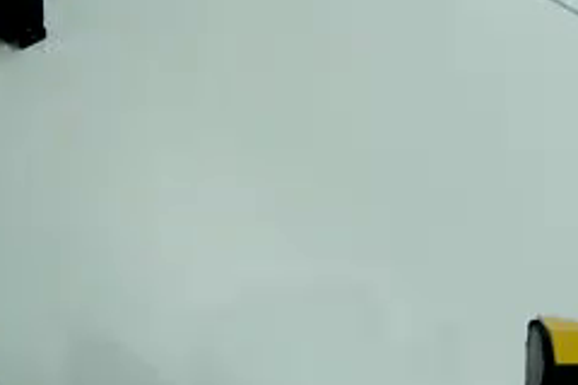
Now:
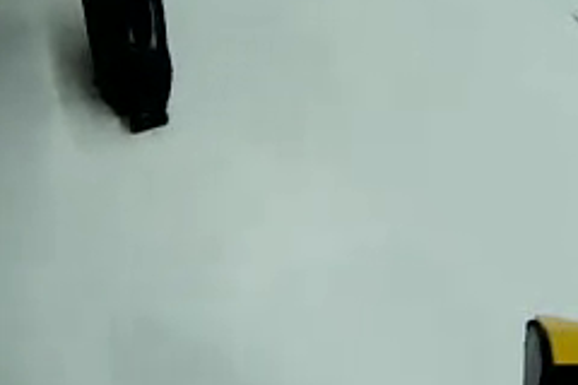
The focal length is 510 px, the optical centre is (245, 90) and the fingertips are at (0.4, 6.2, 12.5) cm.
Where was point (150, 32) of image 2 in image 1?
out of view
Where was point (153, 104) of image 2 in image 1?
[33, 23]
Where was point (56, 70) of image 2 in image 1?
out of view
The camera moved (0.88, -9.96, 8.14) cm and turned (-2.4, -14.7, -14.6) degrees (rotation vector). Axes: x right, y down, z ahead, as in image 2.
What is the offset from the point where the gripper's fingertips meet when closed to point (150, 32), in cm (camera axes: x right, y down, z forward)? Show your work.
In image 1: out of view, so can't triangulate
Depth by eye ≈ 28.5 cm
Right of the camera = (x − centre x) × depth ÷ focal length = (150 − 245) × 28.5 ÷ 510 = -5.3 cm
Down from the camera = (y − centre y) × depth ÷ focal length = (32 − 90) × 28.5 ÷ 510 = -3.2 cm
Offset = (right, down, depth) − fingertips = (-5.3, -3.2, 28.5) − (0.4, 6.2, 12.5) = (-5.7, -9.4, 16.0) cm
Between the fingers? no
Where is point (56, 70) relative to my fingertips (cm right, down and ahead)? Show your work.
In image 1: out of view, so can't triangulate
Depth by eye ≈ 33.4 cm
Right of the camera ≈ -13.0 cm
Down from the camera ≈ -1.3 cm
Offset = (right, down, depth) − fingertips = (-13.0, -1.3, 33.4) − (0.4, 6.2, 12.5) = (-13.4, -7.5, 20.9) cm
Between the fingers? no
